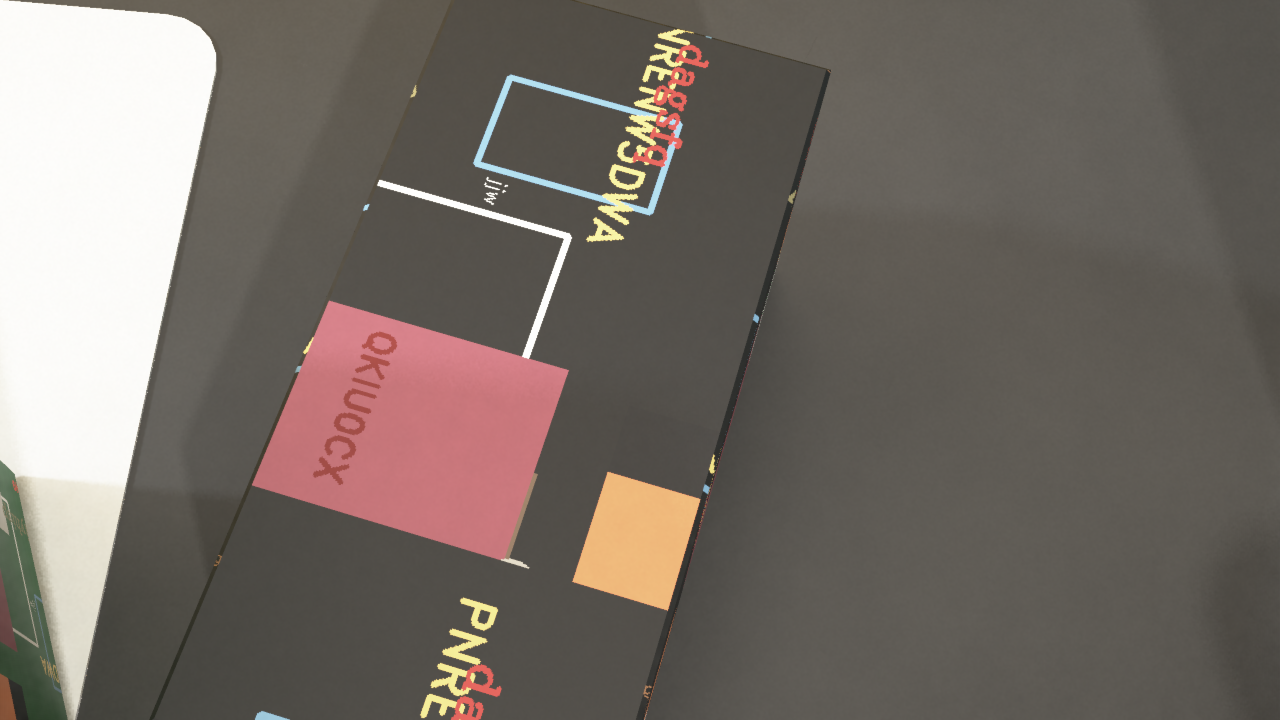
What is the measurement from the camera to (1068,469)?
0.300m

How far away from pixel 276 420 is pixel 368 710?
44mm

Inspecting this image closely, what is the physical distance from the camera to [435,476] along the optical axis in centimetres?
21.7

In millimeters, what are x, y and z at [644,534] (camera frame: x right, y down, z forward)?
(1, 25, 215)

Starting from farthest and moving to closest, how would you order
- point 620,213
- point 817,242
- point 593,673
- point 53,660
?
point 817,242 → point 53,660 → point 620,213 → point 593,673

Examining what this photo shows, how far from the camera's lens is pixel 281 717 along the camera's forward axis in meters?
0.203

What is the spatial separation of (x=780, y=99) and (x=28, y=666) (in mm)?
157

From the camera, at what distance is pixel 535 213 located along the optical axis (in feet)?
0.768

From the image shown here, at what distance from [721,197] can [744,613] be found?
0.088 m

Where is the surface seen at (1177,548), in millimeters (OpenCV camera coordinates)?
(104, 36, 295)

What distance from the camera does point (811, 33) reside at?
0.338 metres

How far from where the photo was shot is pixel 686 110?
24.2 cm

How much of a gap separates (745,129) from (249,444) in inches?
4.69

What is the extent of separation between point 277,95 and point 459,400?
0.132 meters

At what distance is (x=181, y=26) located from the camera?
33.1 centimetres

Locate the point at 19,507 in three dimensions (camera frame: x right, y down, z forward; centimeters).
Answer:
(-11.6, 2.8, 28.5)

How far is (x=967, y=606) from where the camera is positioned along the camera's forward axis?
28.9 centimetres

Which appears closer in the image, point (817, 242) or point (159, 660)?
point (159, 660)

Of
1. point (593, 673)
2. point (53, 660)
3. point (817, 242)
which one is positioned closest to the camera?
point (593, 673)

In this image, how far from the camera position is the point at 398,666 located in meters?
0.206

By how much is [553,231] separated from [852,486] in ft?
0.312

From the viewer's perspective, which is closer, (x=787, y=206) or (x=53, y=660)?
(x=787, y=206)
